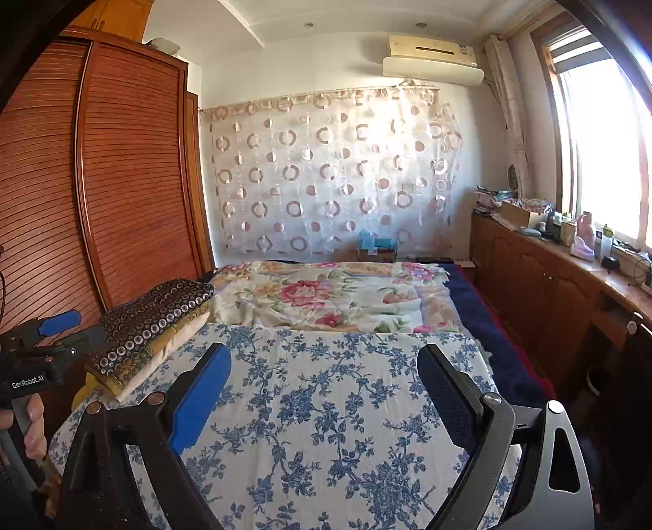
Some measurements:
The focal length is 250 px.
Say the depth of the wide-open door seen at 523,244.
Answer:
not in this picture
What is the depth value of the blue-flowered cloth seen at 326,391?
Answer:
about 334 millimeters
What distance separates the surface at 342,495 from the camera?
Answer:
about 189 millimeters
